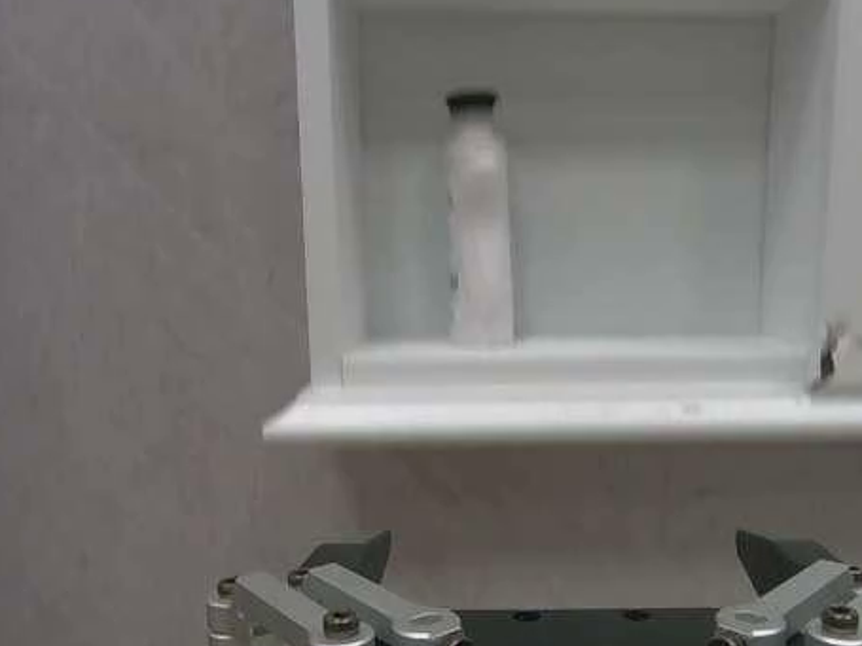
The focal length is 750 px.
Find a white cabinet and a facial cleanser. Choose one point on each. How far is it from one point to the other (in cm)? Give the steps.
White cabinet: pixel (561, 413), depth ≈ 39.3 cm
Facial cleanser: pixel (480, 222), depth ≈ 43.5 cm
Difference across the image ≈ 11.8 cm
Depth difference = 43.5 - 39.3 = 4.2 cm
Straight-line distance = √(difference across the image² + depth difference²) = √(11.8² + 4.2²) = 12.5 cm
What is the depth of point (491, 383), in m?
0.410
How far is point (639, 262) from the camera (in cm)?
51.0
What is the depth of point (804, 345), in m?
0.426
